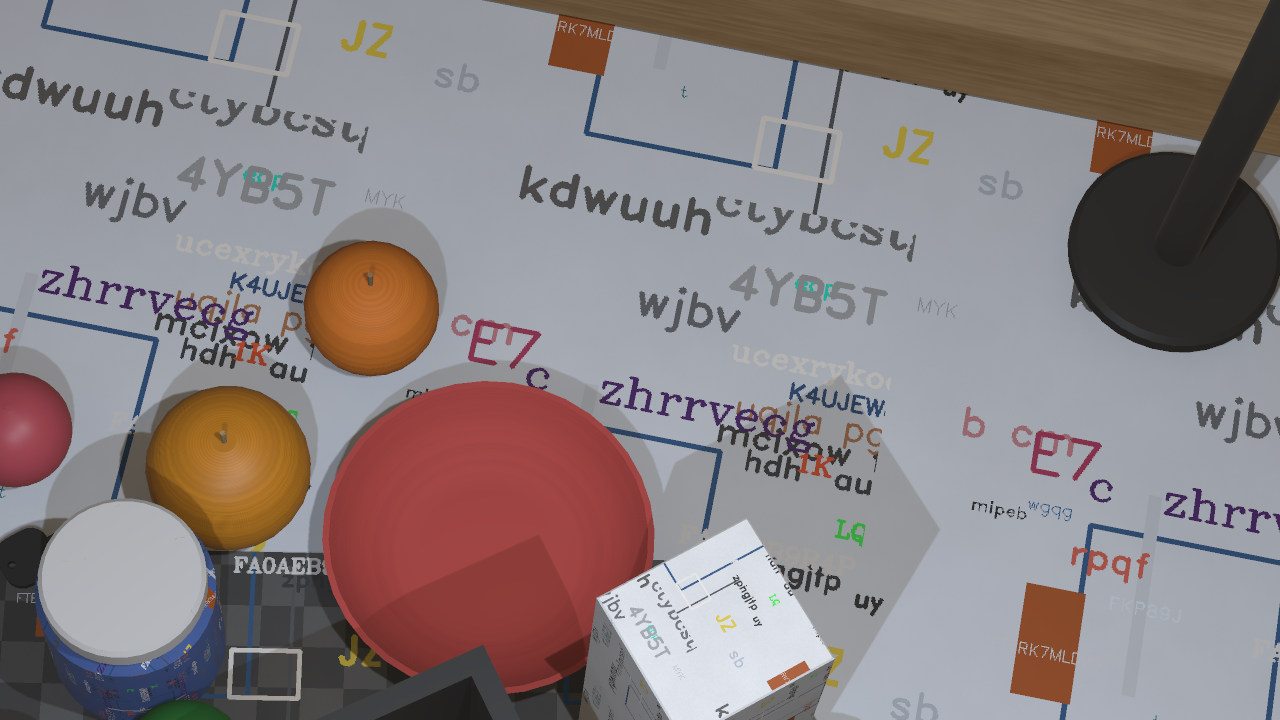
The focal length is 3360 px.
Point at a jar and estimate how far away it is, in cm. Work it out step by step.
Location: (130, 608)
Opposite edges: (97, 503), (161, 703)
Size in the image = √((161 − 97)² + (703 − 503)²) = 210 px
Actual size ≈ 9.8 cm
Distance from the camera = focal length × actual size / size in the image = 3360 × 9.8 / 210 = 156.8 cm
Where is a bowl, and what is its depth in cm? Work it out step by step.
Location: (484, 530)
Opposite edges: (395, 666), (571, 403)
Size in the image = √((571 − 395)² + (666 − 403)²) = 316 px
Actual size ≈ 15.1 cm
Distance from the camera = focal length × actual size / size in the image = 3360 × 15.1 / 316 = 160.6 cm
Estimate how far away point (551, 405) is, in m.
1.581
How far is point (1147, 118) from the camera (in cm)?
244.2
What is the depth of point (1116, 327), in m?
1.637
